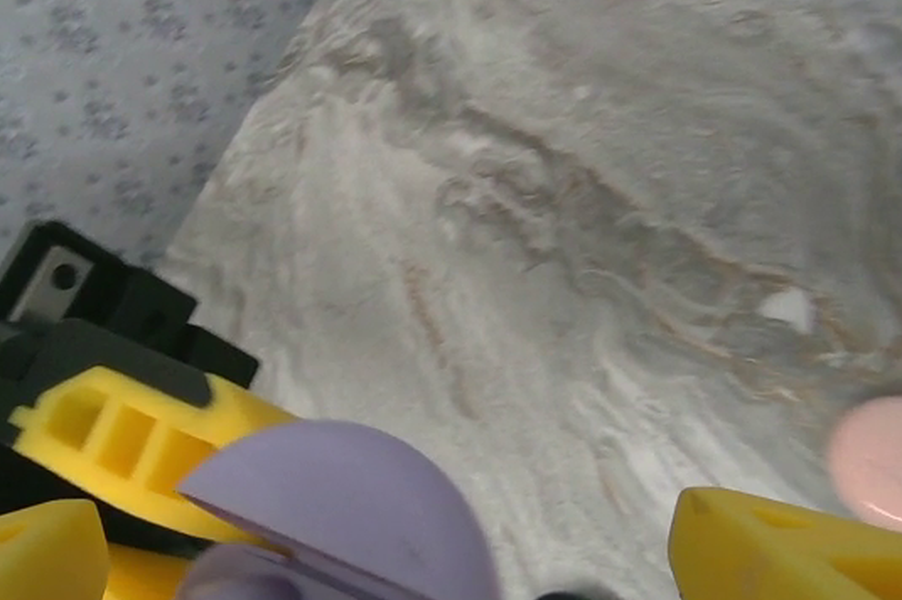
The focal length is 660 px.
Input: Which way, right or left, should the view swing so the shot moves off the case lid located at <344, 519> and onto the pink disc located at <875, 460>?
Output: right
Input: Cropping steadily from the right border, which object starts losing pixels first: the case lid located at <344, 519> or the pink disc located at <875, 460>?
Output: the pink disc
Input: Would the case lid located at <344, 519> need a longer hook than the pink disc located at <875, 460> to pull it in to the camera?
Output: no
